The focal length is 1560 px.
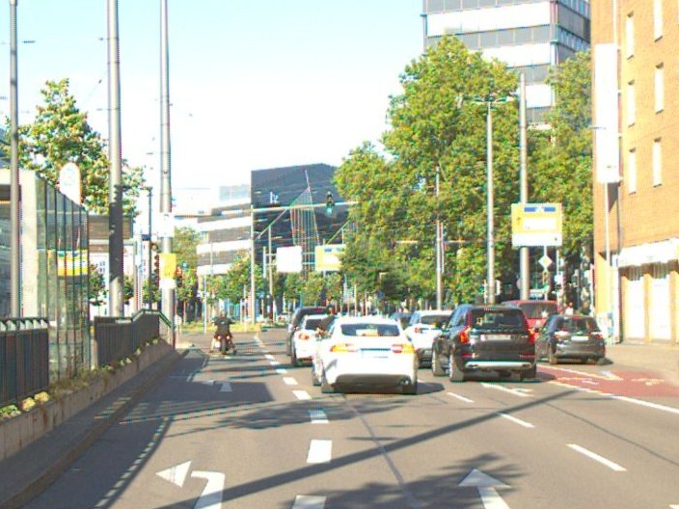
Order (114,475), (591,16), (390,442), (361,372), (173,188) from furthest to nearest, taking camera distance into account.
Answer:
(591,16), (173,188), (361,372), (390,442), (114,475)

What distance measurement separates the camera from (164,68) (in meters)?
60.8

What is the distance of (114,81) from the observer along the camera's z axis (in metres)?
35.7

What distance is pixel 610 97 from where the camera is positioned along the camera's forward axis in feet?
227

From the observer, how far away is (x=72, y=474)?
14.4m

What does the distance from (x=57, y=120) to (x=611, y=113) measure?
41.7m

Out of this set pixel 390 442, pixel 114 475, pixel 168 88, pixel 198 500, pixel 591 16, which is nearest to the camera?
pixel 198 500

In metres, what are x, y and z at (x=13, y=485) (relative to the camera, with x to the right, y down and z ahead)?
(-2.65, 1.79, 12.48)

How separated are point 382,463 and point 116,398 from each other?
9504 mm

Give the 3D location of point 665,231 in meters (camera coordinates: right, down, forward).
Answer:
(12.81, -0.81, 62.37)

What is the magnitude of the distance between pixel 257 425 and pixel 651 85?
45958 millimetres

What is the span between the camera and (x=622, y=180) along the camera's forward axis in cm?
6866

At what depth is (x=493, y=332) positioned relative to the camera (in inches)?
1400

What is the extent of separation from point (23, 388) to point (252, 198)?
4982 cm

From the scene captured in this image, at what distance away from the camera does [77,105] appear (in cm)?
3180

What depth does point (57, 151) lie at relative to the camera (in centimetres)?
3135

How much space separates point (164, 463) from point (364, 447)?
3170mm

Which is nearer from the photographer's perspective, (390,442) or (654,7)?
(390,442)

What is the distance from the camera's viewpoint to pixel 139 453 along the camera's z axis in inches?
663

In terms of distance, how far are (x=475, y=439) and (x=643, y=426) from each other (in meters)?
3.49

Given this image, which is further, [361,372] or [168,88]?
[168,88]

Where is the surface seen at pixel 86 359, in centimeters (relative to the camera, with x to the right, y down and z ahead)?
(-381, 150, 2320)

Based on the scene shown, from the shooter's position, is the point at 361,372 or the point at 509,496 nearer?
the point at 509,496
